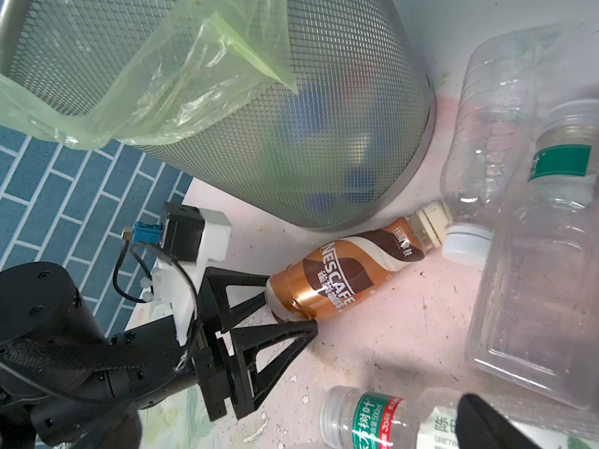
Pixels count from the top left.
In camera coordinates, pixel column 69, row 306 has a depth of 7.0 in.
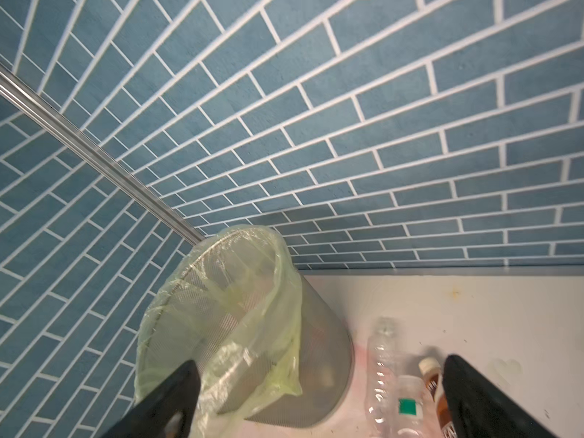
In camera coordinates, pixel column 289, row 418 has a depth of 15.1 in.
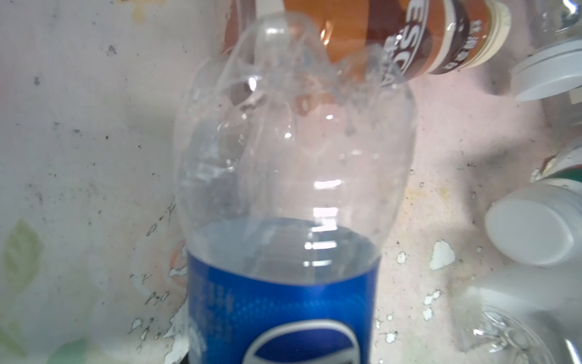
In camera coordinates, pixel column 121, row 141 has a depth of 4.6 in.
